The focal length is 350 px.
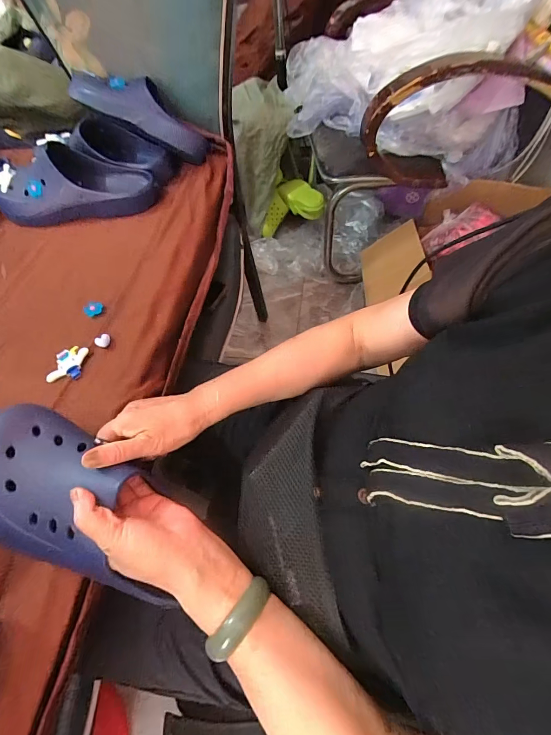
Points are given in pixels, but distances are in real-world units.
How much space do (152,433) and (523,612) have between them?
11.40 inches

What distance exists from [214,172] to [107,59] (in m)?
0.308

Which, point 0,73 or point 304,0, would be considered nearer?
point 0,73

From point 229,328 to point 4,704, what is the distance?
0.559 m

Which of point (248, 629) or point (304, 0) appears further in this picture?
point (304, 0)

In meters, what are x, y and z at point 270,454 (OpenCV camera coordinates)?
(-0.005, 0.089, 0.359)

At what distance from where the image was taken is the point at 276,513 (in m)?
0.327

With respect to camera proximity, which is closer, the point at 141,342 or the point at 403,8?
the point at 141,342

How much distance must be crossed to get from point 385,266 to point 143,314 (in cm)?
72.9

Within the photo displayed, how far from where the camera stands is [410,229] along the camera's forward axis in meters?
0.966

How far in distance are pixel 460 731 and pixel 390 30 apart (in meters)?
1.331

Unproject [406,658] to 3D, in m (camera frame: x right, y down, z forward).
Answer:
(0.085, 0.189, 0.230)

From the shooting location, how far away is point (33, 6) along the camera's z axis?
24.60 inches

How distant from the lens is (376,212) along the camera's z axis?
1435 mm

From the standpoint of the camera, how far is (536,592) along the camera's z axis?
0.559 feet

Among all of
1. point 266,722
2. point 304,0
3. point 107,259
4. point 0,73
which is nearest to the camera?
point 266,722

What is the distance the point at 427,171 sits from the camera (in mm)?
899

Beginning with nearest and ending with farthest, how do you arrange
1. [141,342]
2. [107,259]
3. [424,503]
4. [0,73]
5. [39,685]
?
[424,503]
[39,685]
[141,342]
[107,259]
[0,73]

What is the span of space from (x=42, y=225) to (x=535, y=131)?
1.177 metres

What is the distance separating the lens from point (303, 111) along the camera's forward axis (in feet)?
3.370

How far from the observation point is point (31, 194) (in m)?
0.588

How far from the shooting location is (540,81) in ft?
2.468

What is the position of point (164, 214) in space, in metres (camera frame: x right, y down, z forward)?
(-0.192, -0.263, 0.591)
